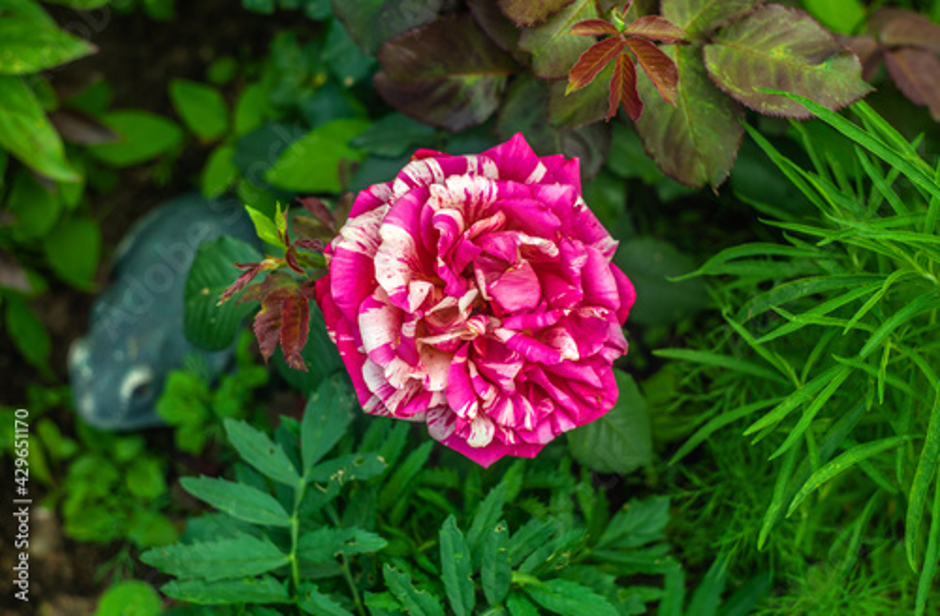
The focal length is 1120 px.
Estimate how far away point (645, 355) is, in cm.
45.9
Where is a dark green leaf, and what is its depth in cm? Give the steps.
Location: (783, 62)
Opposite edges: (705, 46), (869, 87)
Apparent size = √((869 − 705)² + (87 − 46)²) = 169 px
Actual size ≈ 5.2 cm
Depth = focal length × actual size / apparent size = 1120 × 5.2 / 169 = 34.5 cm
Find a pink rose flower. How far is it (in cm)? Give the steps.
Location: (478, 301)
Opposite edges: (399, 173), (568, 429)
Apparent size = √((568 − 399)² + (429 − 173)²) = 307 px
Actual size ≈ 8.2 cm
Depth = focal length × actual size / apparent size = 1120 × 8.2 / 307 = 29.9 cm
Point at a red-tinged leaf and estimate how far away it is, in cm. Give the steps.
Location: (444, 74)
Opposite edges: (378, 74), (514, 72)
Apparent size = √((514 − 378)² + (74 − 72)²) = 136 px
Actual size ≈ 4.5 cm
Depth = focal length × actual size / apparent size = 1120 × 4.5 / 136 = 37.1 cm
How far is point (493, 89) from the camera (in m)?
0.372
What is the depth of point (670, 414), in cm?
43.0
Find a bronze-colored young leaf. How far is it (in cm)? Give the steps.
Location: (690, 124)
Opposite edges: (675, 47), (704, 184)
Apparent size = √((704 − 675)² + (184 − 47)²) = 140 px
Actual size ≈ 4.4 cm
Depth = focal length × actual size / apparent size = 1120 × 4.4 / 140 = 35.2 cm
